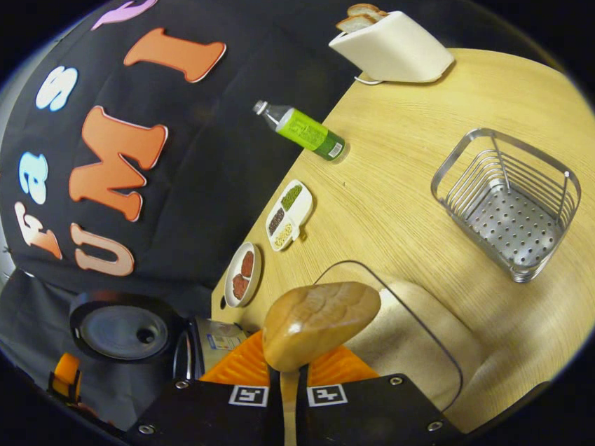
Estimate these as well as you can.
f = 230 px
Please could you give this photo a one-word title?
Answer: Breadtime
In this picture, how far from the camera is the table near [410, 180]? Use centimeters. Round it. Leave out the unit.
Answer: 29
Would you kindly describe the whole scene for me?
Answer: A gripper with orange fingers is holding a piece of bread above a light wooden table. On the table are a metal wire basket, a bottle, a white toaster with bread in it, and dishes of food. Behind the table is a dark backdrop with colourful letters on it.
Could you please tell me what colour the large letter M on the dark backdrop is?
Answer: The large letter M is orange.
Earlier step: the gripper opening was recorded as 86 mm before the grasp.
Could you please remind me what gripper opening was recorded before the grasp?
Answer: 86 mm
